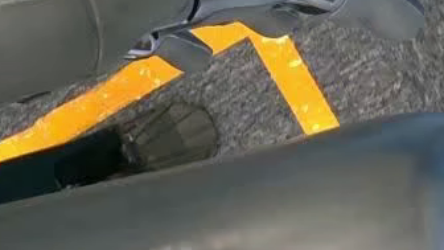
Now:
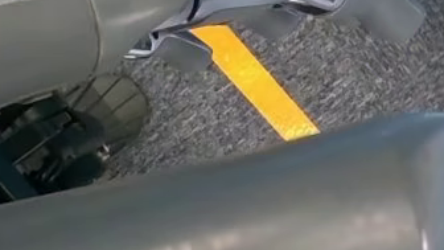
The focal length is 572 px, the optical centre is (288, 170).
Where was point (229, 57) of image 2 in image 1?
[308, 110]
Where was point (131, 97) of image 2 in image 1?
[202, 131]
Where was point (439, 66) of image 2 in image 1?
out of view
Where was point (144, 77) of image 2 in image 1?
[221, 113]
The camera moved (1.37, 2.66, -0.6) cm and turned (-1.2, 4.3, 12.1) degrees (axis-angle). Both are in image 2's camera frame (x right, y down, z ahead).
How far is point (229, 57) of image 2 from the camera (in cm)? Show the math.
In image 1: (308, 110)
Lens distortion: small
Without the rotation = (308, 110) rotated by (1.2, -4.3, -12.1) degrees = (251, 100)
Disparity in y = 100 - 57 = 43 px
Pixels from centre = 100 - 170 = -70 px
Depth = (focal length · move down - pixels from centre · move ahead) / disparity = (572 · 2.66 - (-70) · (-0.6)) / 43 = (1521.52 - 42) / 43 = 1479.52 / 43 = 34.4 cm
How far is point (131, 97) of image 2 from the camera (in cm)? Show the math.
In image 1: (202, 131)
Lens distortion: small
Without the rotation = (202, 131) rotated by (1.2, -4.3, -12.1) degrees = (150, 142)
Disparity in y = 142 - 97 = 45 px
Pixels from centre = 142 - 170 = -28 px
Depth = (focal length · move down - pixels from centre · move ahead) / disparity = (572 · 2.66 - (-28) · (-0.6)) / 45 = (1521.52 - 16.8) / 45 = 1504.72 / 45 = 33.4 cm
